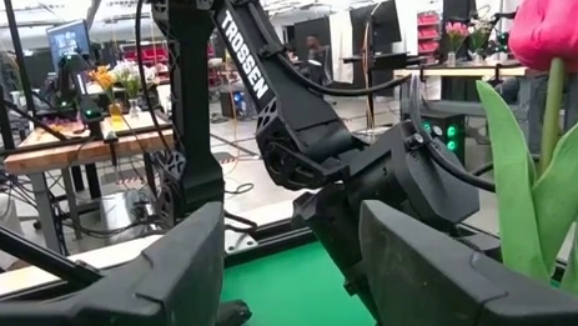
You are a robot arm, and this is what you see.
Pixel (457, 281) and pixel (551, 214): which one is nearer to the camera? pixel (457, 281)
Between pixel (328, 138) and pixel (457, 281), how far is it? 288 mm
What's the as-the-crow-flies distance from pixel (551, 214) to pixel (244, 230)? 510 mm
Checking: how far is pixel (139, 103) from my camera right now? 2208 mm
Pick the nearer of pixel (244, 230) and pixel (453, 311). pixel (453, 311)
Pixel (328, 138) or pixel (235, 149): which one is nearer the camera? pixel (328, 138)
